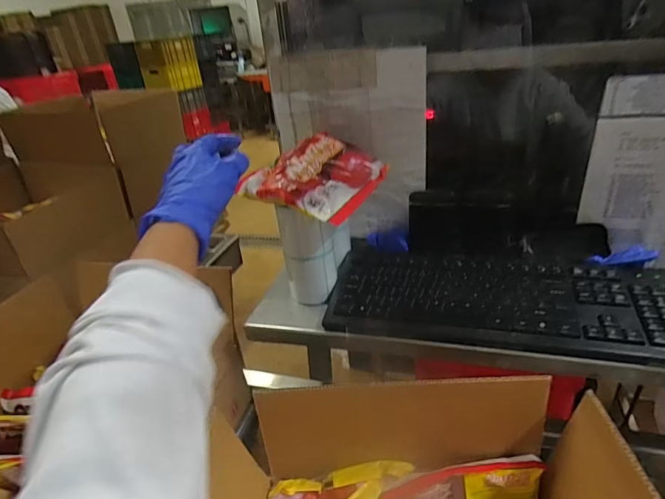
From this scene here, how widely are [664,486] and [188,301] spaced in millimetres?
666

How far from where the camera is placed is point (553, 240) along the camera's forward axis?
0.582 metres

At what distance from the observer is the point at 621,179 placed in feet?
1.755

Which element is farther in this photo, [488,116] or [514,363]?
[488,116]

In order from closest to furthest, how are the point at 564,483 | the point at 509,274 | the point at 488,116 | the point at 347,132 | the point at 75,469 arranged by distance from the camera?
the point at 75,469
the point at 564,483
the point at 509,274
the point at 347,132
the point at 488,116

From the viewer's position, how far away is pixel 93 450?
187mm

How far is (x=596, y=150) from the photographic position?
1.728 ft

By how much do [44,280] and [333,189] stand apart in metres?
0.506

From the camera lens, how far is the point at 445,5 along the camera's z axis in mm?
966

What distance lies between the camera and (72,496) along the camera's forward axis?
17.4cm

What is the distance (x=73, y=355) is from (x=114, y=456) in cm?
6.7

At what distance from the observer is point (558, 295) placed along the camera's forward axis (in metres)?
0.502

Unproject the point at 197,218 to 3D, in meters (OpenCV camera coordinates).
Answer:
(-0.108, -0.025, 0.339)

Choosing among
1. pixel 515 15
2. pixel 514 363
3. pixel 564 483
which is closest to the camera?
pixel 564 483

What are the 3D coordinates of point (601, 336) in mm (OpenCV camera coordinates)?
(295, 96, 449)

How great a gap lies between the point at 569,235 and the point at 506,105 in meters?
0.620

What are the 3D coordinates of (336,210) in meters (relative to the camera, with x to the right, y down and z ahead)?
(0.006, -0.044, 0.479)

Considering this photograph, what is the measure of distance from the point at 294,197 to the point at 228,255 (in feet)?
2.902

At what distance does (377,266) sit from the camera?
23.28 inches

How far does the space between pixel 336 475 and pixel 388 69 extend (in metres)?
0.487

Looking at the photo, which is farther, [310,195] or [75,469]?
[310,195]

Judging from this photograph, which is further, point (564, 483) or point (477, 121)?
point (477, 121)

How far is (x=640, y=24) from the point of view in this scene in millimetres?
444
